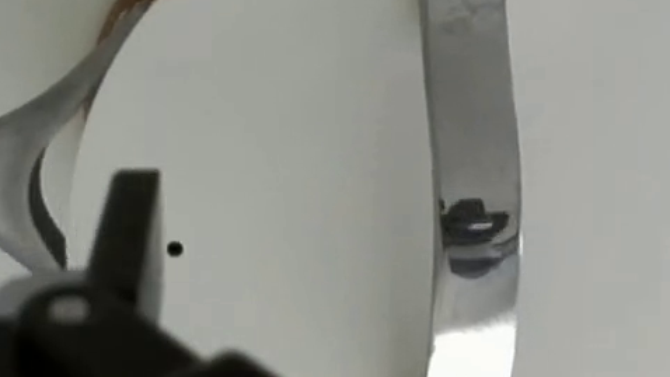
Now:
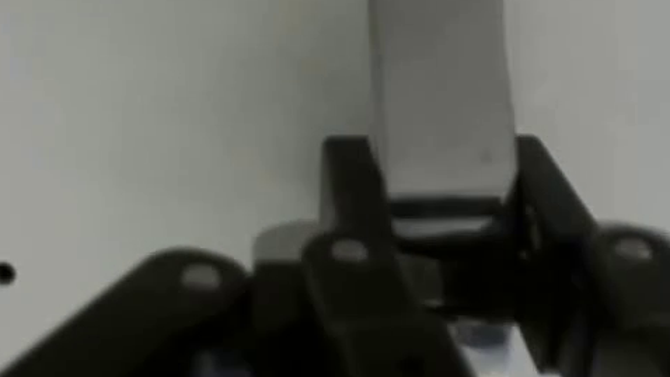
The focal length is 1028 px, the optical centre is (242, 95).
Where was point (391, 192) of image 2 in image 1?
[446, 198]
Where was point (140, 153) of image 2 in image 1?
[274, 181]
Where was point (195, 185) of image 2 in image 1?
[312, 200]
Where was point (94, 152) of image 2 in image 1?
[243, 183]
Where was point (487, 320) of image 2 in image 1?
moved
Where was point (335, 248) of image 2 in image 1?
on the gripper
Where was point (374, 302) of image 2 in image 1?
on the gripper
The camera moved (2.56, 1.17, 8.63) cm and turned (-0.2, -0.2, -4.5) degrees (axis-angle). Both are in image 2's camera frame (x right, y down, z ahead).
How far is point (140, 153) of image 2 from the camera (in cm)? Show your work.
Same point in image 1: (274, 181)
Lens distortion: small
Without the rotation = (274, 181) rotated by (0.2, 0.2, 4.5) degrees = (271, 180)
Parallax in x = 271 - 140 = 131 px
Pixels from centre = 271 - 242 = 29 px
Depth = (focal length × move right - pixels from centre × move ahead) / parallax = (1028 × 2.56 - 29 × 8.63) / 131 = (2631.68 - 250.27) / 131 = 2381.41 / 131 = 18.2 cm
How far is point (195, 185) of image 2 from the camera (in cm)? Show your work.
Same point in image 1: (312, 200)
Lens distortion: small
Without the rotation = (312, 200) rotated by (0.2, 0.2, 4.5) degrees = (307, 202)
Parallax in x = 307 - 195 = 112 px
Pixels from centre = 307 - 242 = 65 px
Depth = (focal length × move right - pixels from centre × move ahead) / parallax = (1028 × 2.56 - 65 × 8.63) / 112 = (2631.68 - 560.95) / 112 = 2070.73 / 112 = 18.5 cm
